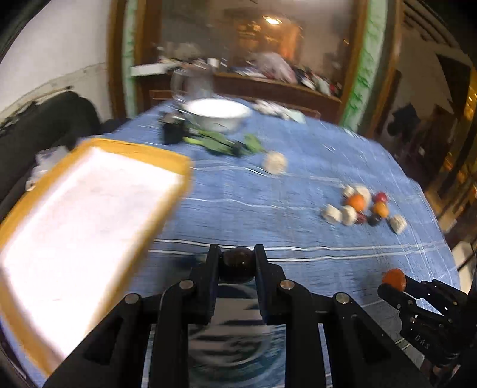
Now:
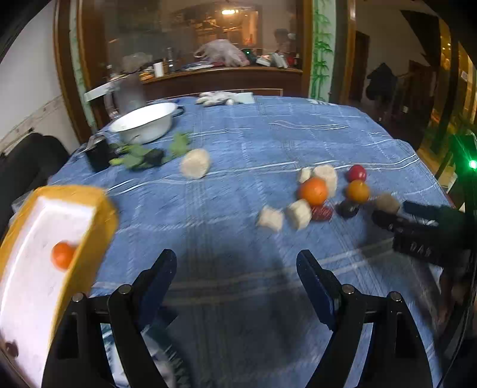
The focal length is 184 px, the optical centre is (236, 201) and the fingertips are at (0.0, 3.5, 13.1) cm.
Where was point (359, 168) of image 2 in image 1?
[383, 194]
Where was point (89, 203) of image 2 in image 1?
[169, 168]
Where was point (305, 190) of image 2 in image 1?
[351, 200]
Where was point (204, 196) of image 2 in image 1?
[283, 189]
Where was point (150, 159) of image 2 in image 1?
[231, 148]
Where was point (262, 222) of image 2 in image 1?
[326, 215]
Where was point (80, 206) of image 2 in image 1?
[154, 167]
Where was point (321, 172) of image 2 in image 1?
[361, 191]
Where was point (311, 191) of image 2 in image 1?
[356, 201]
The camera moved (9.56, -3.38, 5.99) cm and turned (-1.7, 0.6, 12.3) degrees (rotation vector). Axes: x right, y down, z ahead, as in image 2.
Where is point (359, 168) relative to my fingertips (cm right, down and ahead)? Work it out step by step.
Same point in image 1: (383, 194)
Lens distortion: too large to triangulate
Estimated depth ~ 20.7 cm
Right of the camera ~ 16.8 cm
Down from the camera ~ -4.6 cm
From the fingertips = (right, down, depth) - fingertips = (16.8, -4.6, 20.7) - (0.0, 3.5, 13.1) = (16.8, -8.1, 7.6) cm
Is that point where the fingertips would close? no
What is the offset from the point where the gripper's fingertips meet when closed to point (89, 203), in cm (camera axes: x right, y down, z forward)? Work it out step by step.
Same point in image 1: (169, 168)
Lens distortion: too large to triangulate
Estimated depth ~ 17.6 cm
Right of the camera ~ -18.4 cm
Down from the camera ~ 0.2 cm
From the fingertips = (right, down, depth) - fingertips = (-18.4, 0.2, 17.6) - (0.0, 3.5, 13.1) = (-18.4, -3.3, 4.5) cm
Is that point where the fingertips would close? no
